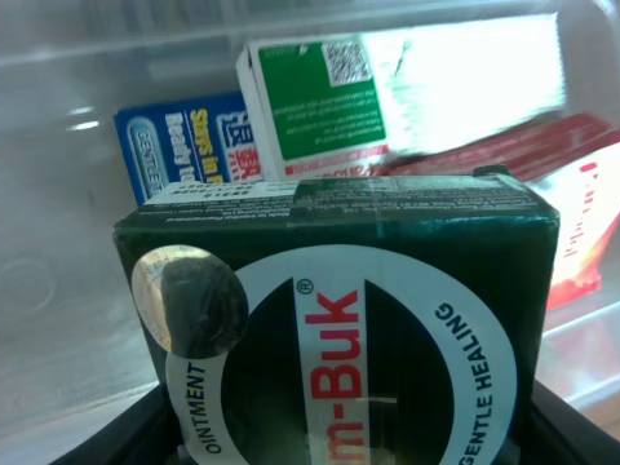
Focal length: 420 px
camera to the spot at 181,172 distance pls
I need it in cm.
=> 15.4 centimeters
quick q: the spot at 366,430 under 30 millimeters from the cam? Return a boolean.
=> False
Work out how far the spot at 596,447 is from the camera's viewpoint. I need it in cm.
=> 5.5 centimeters
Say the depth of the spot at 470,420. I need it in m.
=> 0.063 meters
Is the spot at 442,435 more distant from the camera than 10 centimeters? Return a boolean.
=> False
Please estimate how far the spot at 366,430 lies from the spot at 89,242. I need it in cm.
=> 15.0 centimeters
